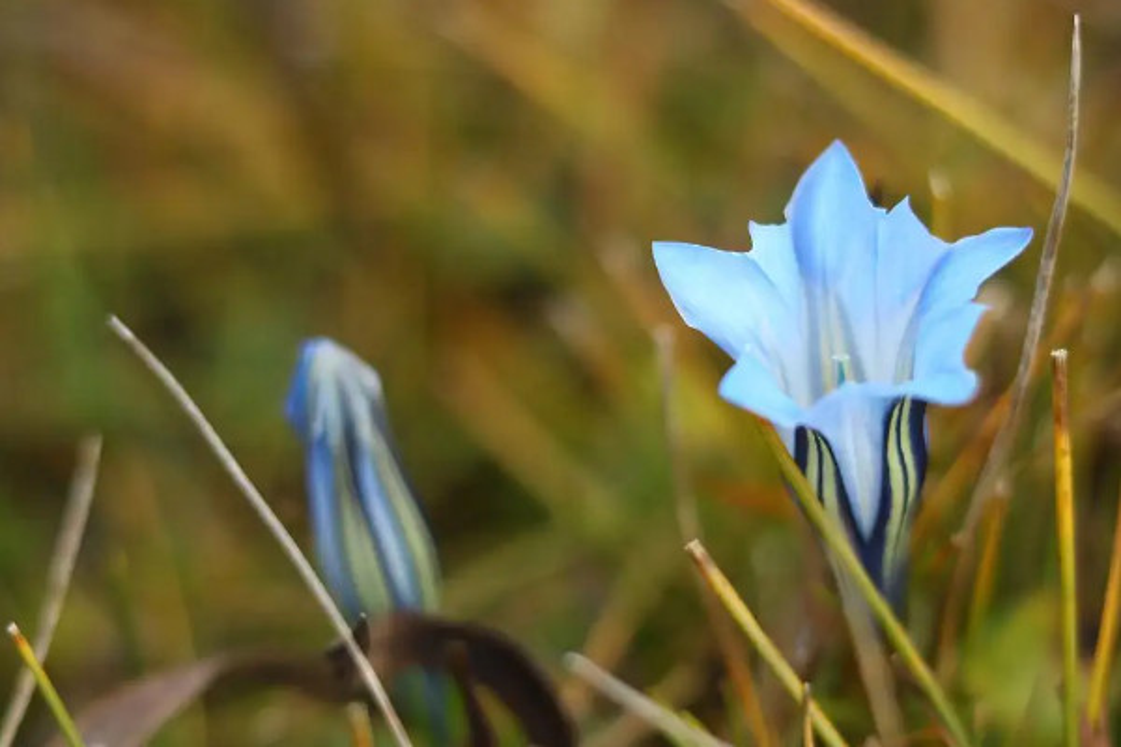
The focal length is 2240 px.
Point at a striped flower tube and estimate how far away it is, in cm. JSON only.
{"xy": [845, 340], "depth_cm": 21.7}
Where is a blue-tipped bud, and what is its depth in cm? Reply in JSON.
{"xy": [357, 488], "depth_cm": 23.6}
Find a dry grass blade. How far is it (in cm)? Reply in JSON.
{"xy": [1022, 368], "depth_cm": 21.6}
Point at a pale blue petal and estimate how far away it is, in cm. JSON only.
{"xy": [836, 264], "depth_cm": 21.3}
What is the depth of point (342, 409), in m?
0.232
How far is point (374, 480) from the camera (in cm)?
23.6
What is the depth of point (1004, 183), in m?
0.310
